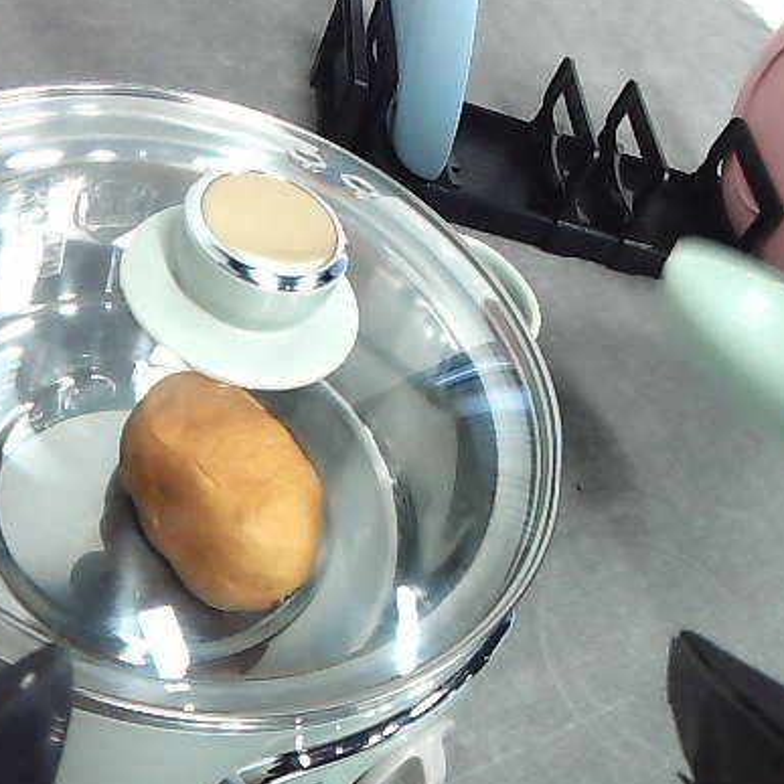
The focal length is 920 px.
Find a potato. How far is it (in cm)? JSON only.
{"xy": [225, 491], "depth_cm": 31.3}
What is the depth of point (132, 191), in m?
0.356
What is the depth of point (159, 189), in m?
0.359
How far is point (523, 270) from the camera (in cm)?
62.2
